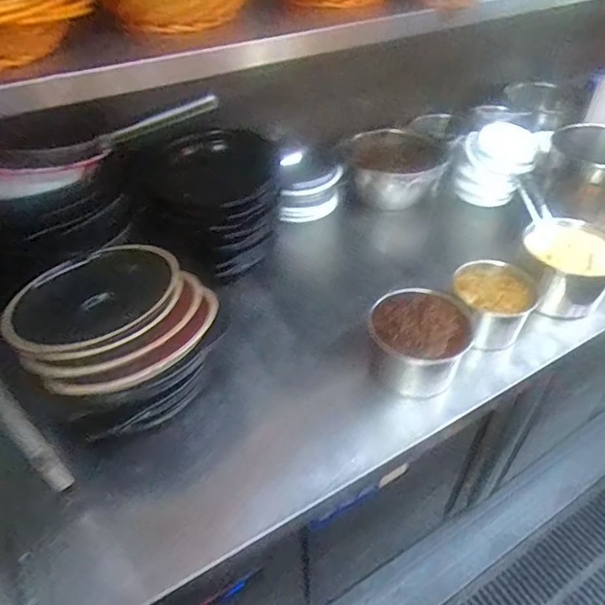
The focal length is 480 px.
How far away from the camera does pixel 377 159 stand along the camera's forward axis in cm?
133.8

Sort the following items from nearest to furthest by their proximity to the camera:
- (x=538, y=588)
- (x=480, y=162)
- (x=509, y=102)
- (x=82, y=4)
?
(x=82, y=4) → (x=480, y=162) → (x=538, y=588) → (x=509, y=102)

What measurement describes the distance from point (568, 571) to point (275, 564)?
1003mm

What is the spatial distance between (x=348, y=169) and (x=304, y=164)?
12.0 centimetres

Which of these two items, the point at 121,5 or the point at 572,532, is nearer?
the point at 121,5

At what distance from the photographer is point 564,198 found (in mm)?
1090

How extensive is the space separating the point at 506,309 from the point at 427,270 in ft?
1.299

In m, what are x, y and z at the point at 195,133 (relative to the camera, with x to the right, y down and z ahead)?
(-0.217, -0.345, 0.973)

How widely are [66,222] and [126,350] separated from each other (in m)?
0.266

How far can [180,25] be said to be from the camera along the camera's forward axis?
0.732m

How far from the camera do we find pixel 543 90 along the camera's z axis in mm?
1485

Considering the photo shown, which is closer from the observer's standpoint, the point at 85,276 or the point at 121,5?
the point at 121,5

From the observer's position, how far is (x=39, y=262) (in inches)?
30.91

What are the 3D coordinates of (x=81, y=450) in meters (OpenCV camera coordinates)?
(-0.338, 0.226, 0.732)

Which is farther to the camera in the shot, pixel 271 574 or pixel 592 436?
pixel 592 436

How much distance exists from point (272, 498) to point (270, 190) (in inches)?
22.18

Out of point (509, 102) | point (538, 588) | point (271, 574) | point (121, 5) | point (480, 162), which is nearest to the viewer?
point (121, 5)

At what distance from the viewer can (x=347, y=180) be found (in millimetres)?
1220

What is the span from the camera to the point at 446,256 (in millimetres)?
1265

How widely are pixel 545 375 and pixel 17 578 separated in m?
0.978

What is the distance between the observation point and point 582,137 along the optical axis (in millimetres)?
1108

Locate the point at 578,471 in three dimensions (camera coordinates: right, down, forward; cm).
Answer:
(87.5, 53.4, 151.4)

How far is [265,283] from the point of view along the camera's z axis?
108.6 cm
